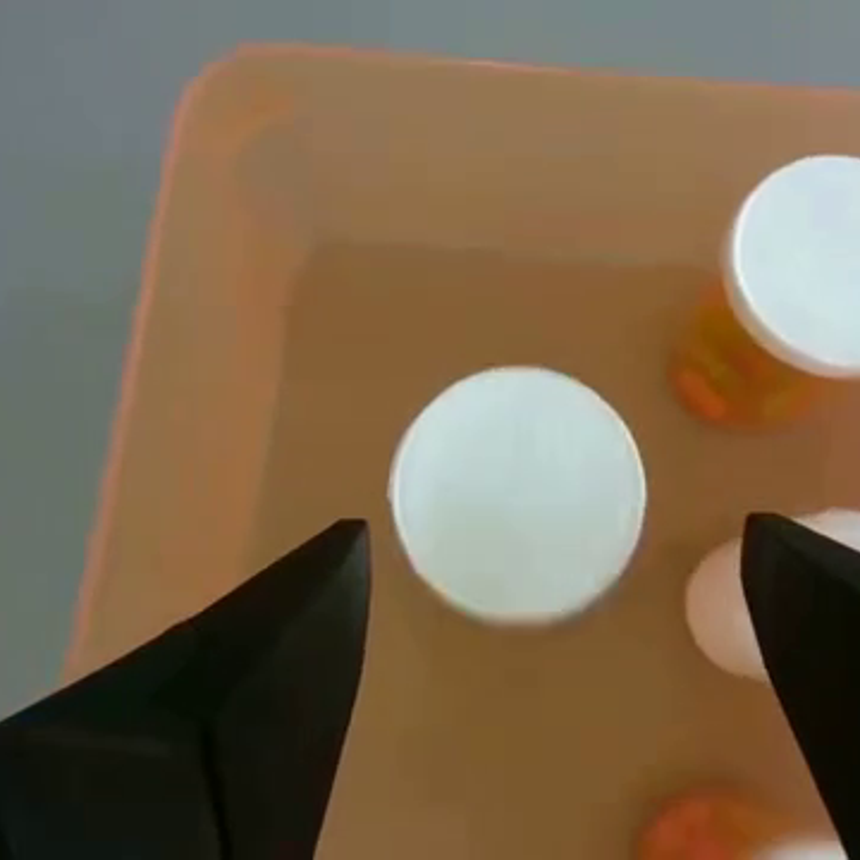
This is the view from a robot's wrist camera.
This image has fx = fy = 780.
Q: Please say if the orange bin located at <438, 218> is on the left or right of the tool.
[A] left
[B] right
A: A
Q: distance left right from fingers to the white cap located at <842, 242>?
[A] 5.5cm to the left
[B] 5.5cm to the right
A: B
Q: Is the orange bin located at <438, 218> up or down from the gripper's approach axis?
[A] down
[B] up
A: B
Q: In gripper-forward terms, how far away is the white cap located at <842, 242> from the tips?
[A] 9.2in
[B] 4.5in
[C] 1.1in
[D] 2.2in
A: D
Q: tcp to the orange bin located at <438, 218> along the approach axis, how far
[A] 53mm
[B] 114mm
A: B
